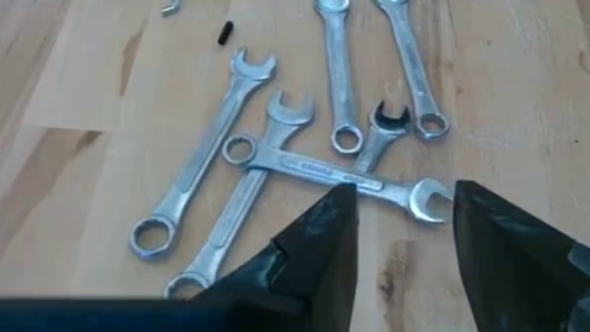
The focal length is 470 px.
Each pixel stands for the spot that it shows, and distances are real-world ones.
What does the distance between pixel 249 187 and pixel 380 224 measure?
6.4 cm

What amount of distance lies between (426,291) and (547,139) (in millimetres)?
108

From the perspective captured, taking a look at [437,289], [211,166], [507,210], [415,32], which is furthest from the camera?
[415,32]

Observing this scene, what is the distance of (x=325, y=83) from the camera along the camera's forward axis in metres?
0.254

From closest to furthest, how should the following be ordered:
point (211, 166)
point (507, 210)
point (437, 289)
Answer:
point (507, 210)
point (437, 289)
point (211, 166)

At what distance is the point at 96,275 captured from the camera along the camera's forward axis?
216 mm

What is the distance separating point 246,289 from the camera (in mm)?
64

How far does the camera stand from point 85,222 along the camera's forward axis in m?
0.226

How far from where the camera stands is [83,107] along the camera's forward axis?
0.821 ft

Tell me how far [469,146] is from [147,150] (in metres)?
0.162

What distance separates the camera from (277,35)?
26.8cm

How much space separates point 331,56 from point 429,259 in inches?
4.76

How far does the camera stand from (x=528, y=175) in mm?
231

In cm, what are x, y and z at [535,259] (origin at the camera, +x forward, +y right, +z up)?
(6.5, 3.5, -1.4)

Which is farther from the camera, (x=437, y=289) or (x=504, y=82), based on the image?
(x=504, y=82)

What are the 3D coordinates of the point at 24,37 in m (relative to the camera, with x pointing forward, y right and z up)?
(0.268, -0.145, 0.070)

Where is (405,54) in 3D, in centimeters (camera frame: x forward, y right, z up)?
(25.9, 6.3, 6.4)

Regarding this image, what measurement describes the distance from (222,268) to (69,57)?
14.3 centimetres

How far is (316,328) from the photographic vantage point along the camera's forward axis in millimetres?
64

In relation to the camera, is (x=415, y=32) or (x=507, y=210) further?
(x=415, y=32)

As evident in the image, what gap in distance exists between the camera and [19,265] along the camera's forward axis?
0.718ft

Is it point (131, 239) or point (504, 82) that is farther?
point (504, 82)

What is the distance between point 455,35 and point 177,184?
0.177m
